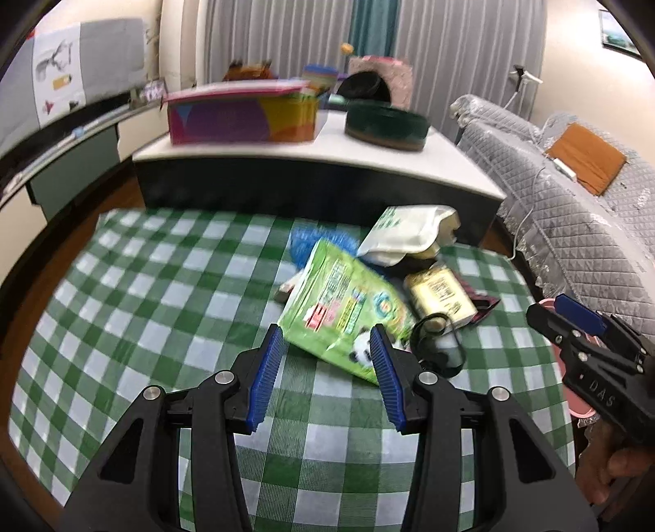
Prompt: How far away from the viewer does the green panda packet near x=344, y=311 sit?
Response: 20.5 cm

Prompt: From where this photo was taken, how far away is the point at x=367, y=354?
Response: 19.5 cm

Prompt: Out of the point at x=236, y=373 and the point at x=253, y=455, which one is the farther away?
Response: the point at x=253, y=455

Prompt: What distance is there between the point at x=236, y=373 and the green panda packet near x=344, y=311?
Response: 13.3 cm

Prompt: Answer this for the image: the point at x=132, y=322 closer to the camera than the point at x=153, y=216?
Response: yes

